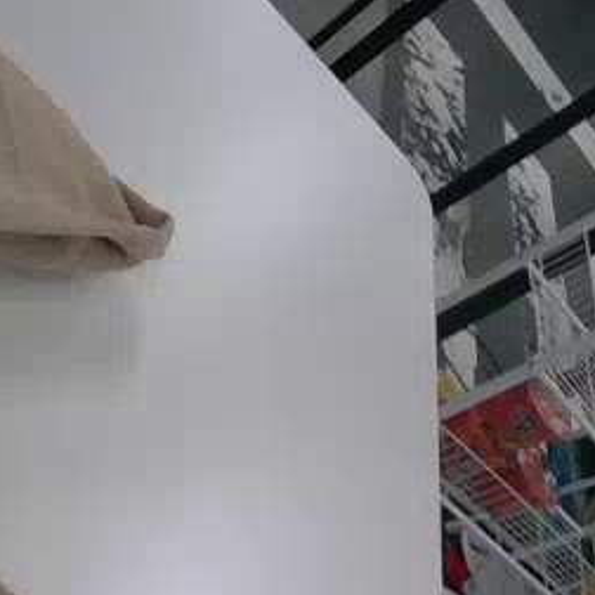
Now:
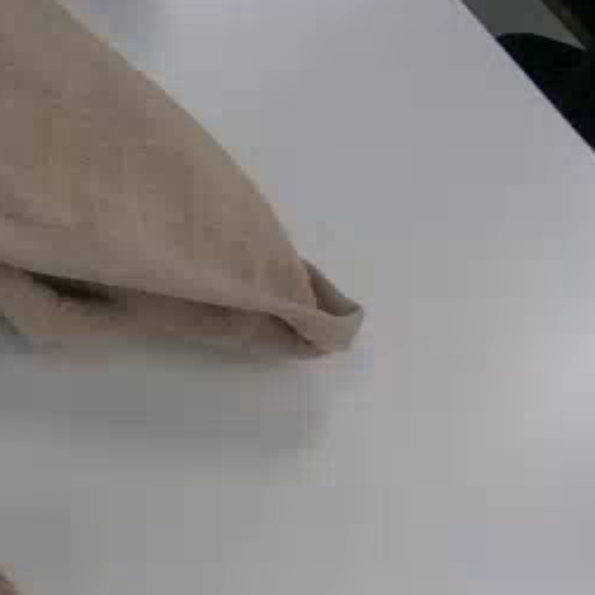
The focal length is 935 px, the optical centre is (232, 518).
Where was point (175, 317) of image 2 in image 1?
[14, 249]
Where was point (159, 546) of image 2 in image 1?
[48, 477]
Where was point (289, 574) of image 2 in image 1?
[155, 478]
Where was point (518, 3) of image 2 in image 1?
out of view
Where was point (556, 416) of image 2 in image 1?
[314, 288]
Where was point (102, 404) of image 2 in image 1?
out of view
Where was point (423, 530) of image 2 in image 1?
[244, 413]
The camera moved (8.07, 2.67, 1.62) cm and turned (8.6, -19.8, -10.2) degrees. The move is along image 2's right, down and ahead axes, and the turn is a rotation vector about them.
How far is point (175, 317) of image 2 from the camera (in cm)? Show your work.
Match in image 1: (14, 249)
Lens distortion: small
With the camera's turn undone = (14, 249) rotated by (-8.6, 19.8, 10.2) degrees = (379, 394)
Parallax in x = 379 - 175 = 204 px
Pixels from centre = 379 - 232 = 147 px
Depth = (focal length * move right - pixels from centre * move ahead) / parallax = (935 * 8.07 - 147 * 1.62) / 204 = (7545.45 - 238.14) / 204 = 7307.31 / 204 = 35.8 cm
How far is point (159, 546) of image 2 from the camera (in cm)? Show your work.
Match in image 1: (48, 477)
Lens distortion: small
With the camera's turn undone = (48, 477) rotated by (-8.6, 19.8, 10.2) degrees = (371, 615)
Parallax in x = 371 - 159 = 212 px
Pixels from centre = 371 - 232 = 139 px
Depth = (focal length * move right - pixels from centre * move ahead) / parallax = (935 * 8.07 - 139 * 1.62) / 212 = (7545.45 - 225.18) / 212 = 7320.27 / 212 = 34.5 cm
